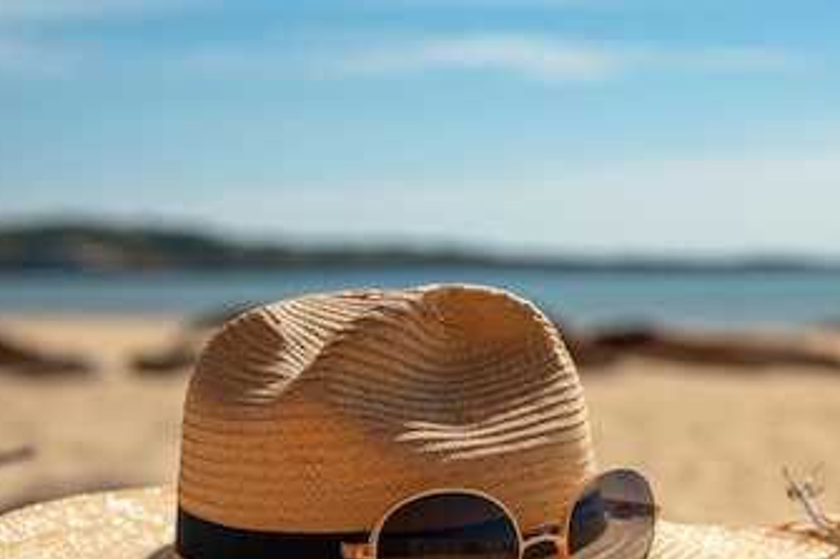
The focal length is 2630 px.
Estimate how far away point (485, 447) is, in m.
1.139
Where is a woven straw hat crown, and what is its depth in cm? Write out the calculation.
Location: (379, 412)
Edges: (184, 432), (580, 392)
Span in the image = √((580 - 184)² + (432 - 392)²) = 398 px
True span ≈ 17.4 cm
Distance from the camera = focal length · true span / span in the image = 2630 · 17.4 / 398 = 115.0 cm
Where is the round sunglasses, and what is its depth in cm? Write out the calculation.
Location: (495, 545)
Edges: (344, 557), (653, 520)
Span in the image = √((653 - 344)² + (557 - 520)²) = 311 px
True span ≈ 13.1 cm
Distance from the camera = focal length · true span / span in the image = 2630 · 13.1 / 311 = 110.8 cm
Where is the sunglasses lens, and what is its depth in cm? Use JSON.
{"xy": [447, 552], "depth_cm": 109.8}
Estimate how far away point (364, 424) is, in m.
1.126
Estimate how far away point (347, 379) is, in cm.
114.3
